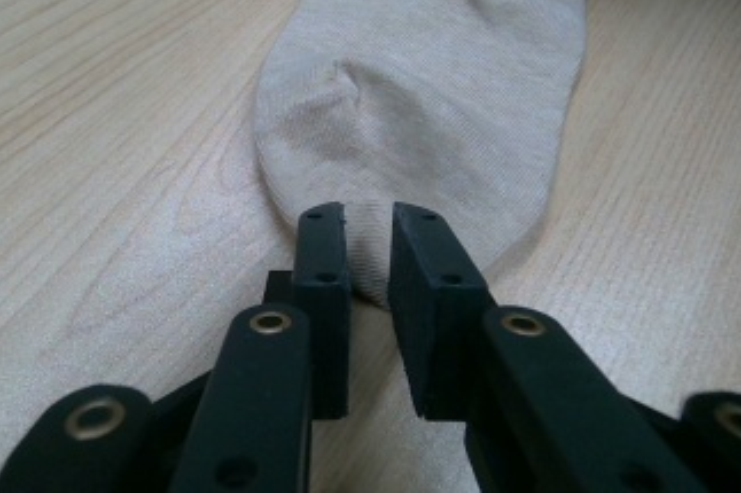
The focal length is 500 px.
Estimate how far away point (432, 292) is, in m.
0.07
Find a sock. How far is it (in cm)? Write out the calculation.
Position in the image: (420, 67)
Edges: (253, 123), (560, 123)
Size in pixels = 560 - 253 = 307 px
Actual size: about 8.1 cm
Depth = focal length * actual size / size in pixels = 500 * 8.1 / 307 = 13.2 cm
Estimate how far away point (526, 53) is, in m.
0.14
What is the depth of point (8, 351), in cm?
10.1
